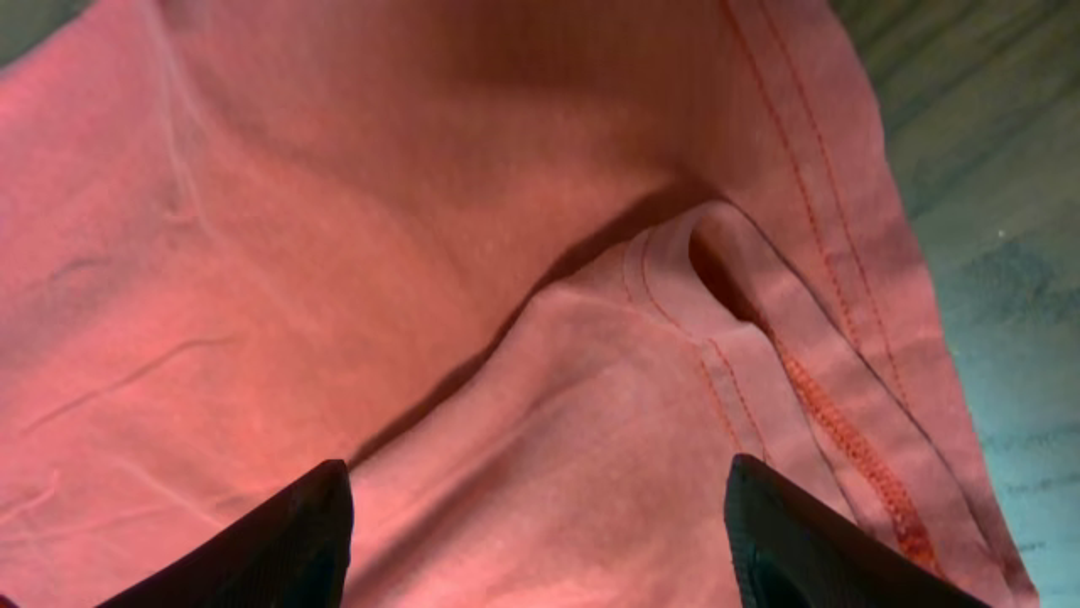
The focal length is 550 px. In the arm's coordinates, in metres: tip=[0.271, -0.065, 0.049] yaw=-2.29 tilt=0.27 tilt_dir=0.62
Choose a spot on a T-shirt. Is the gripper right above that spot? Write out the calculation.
T-shirt: pixel (503, 230)
Spot straight below the gripper: (594, 348)
Gap right in the picture: about -0.026 m
Gap up in the picture: about 0.032 m
Picture right, in the arm's axes = (cos(yaw), sin(yaw)) = (cos(-2.29), sin(-2.29)) = (-0.659, -0.752)
Picture up, in the arm's axes = (-sin(yaw), cos(yaw)) = (0.752, -0.659)
Move = gap right * picture right + gap up * picture up = -0.026 * (-0.659, -0.752) + 0.032 * (0.752, -0.659) = (0.041, -0.002) m
New position = tip + move = (0.271, -0.065) + (0.041, -0.002) = (0.312, -0.067) m
Length of the move = sqrt(0.041^2 + (-0.002)^2) = 0.041 m
Lined up (within 0.02 m)? 0.041 >= 0.02, so no
